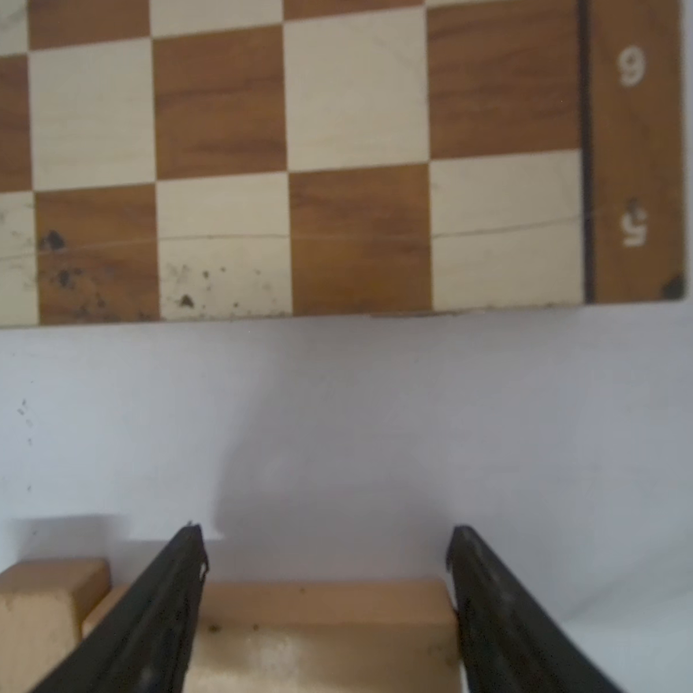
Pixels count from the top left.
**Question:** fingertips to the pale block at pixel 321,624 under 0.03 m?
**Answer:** yes

